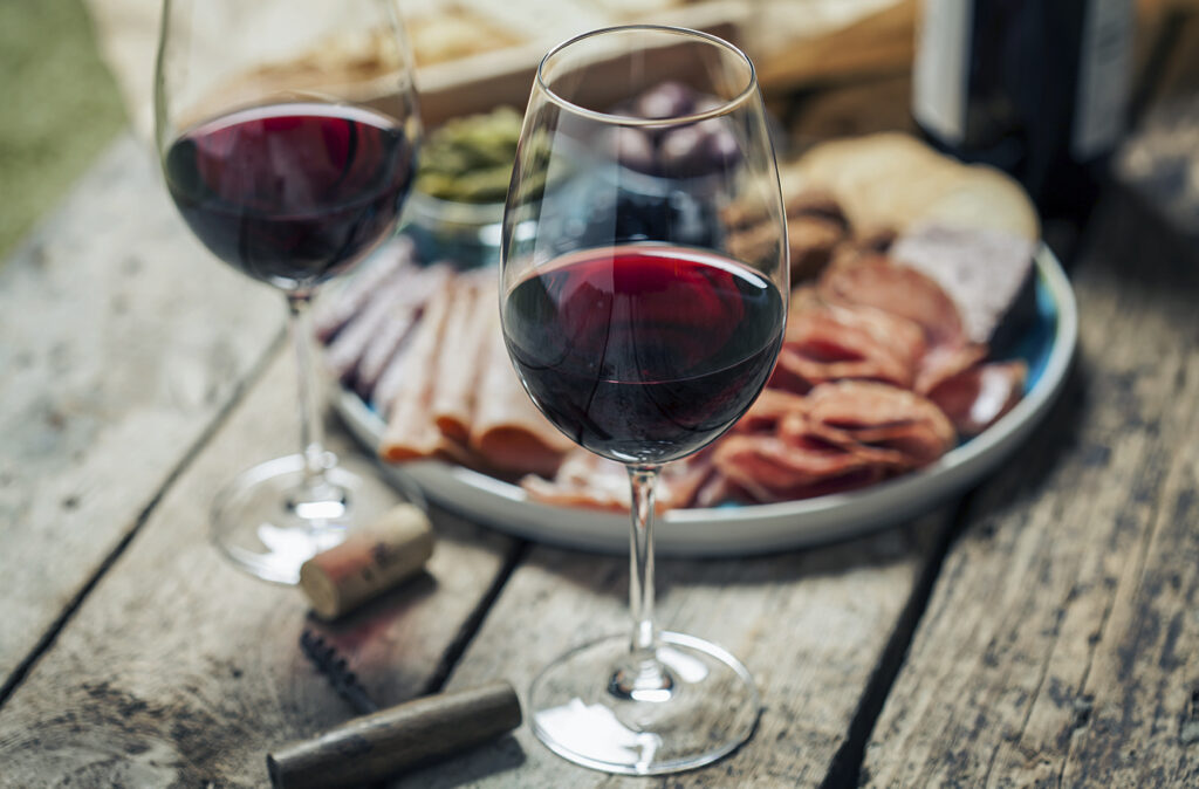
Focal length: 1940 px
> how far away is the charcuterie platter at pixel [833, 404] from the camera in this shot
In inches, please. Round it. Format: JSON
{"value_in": 28}
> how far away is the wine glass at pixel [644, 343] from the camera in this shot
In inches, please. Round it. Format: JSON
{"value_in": 22}
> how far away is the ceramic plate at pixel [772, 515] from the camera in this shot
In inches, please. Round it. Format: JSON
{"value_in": 27}
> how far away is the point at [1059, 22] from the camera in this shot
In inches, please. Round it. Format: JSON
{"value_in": 34}
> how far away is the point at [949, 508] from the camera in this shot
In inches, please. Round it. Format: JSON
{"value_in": 28}
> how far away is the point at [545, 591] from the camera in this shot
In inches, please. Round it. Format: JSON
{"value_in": 27}
